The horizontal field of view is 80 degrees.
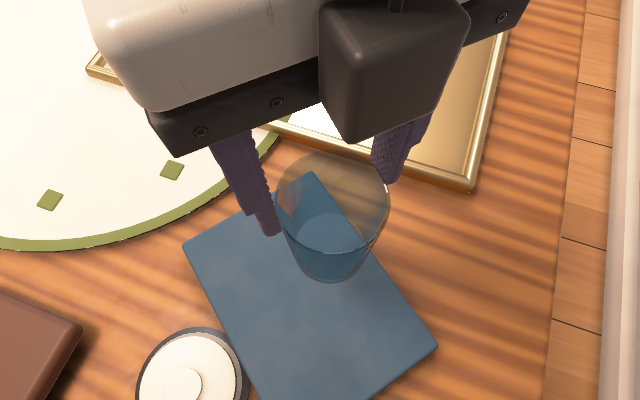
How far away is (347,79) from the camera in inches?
3.52

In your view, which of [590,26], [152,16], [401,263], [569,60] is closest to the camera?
[152,16]

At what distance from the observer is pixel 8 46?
614 mm

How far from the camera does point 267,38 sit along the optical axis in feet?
0.30

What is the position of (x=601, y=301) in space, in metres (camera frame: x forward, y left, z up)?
(1.181, -0.876, -0.316)

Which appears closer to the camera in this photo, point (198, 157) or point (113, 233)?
point (113, 233)

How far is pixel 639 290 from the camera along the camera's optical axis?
1.10 meters

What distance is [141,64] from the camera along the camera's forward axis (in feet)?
0.27

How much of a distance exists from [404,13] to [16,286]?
565mm

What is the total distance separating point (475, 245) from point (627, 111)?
53.29 inches

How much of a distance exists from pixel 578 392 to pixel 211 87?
136.9cm

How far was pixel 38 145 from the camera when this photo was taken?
536mm

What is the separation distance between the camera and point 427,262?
1.553 ft

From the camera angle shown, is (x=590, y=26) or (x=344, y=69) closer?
(x=344, y=69)

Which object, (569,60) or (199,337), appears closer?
(199,337)

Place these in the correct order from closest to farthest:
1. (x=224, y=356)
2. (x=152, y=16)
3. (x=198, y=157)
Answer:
(x=152, y=16) → (x=224, y=356) → (x=198, y=157)

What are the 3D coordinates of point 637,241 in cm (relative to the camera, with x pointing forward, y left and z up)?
(117.6, -98.5, -12.9)

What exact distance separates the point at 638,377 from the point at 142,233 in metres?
1.27

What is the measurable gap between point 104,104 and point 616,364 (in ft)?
4.49

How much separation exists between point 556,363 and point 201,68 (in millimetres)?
1347

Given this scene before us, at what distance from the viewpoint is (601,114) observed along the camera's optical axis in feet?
4.82

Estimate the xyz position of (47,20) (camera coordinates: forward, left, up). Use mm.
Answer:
(638, 458, 302)

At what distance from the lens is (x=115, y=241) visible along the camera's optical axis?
476 mm
